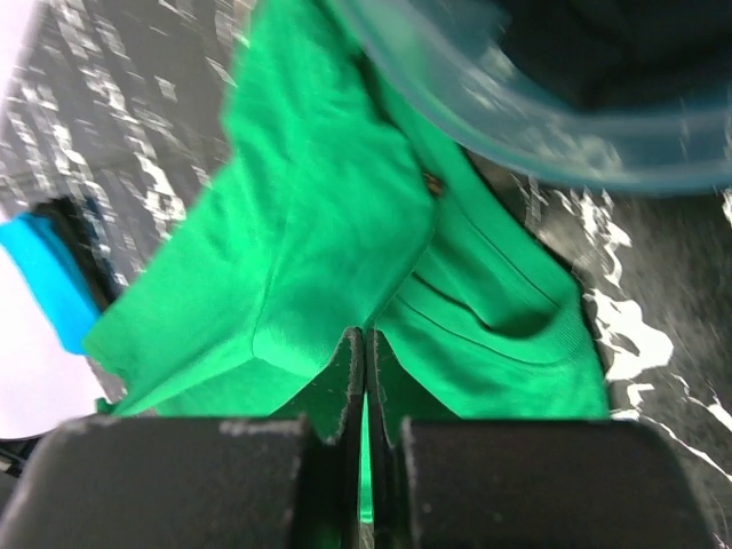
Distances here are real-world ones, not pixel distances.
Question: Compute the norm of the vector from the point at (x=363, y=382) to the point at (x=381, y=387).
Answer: 6 millimeters

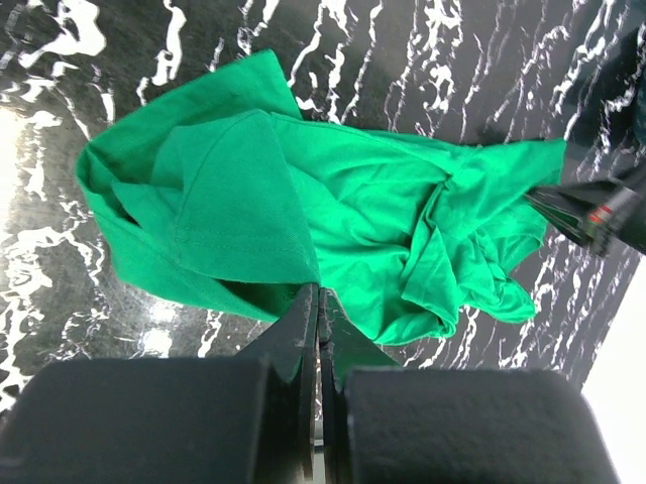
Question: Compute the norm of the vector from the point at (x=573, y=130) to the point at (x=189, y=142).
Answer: 493 millimeters

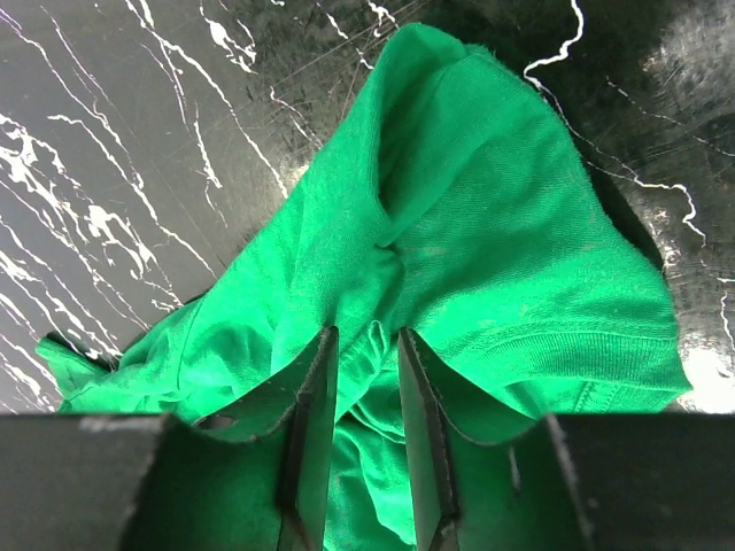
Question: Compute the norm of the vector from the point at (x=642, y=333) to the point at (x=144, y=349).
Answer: 260 millimeters

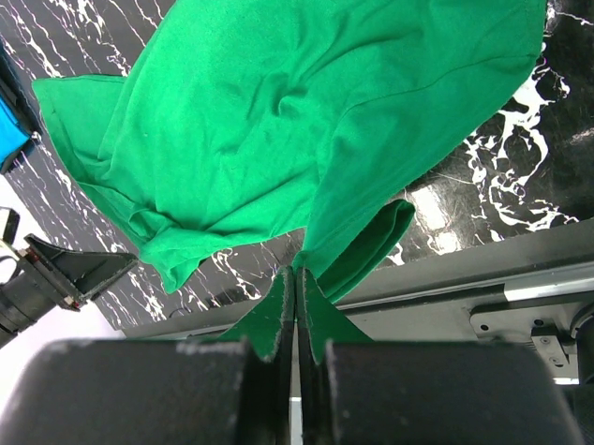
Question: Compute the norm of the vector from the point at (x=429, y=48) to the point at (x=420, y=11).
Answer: 23 millimeters

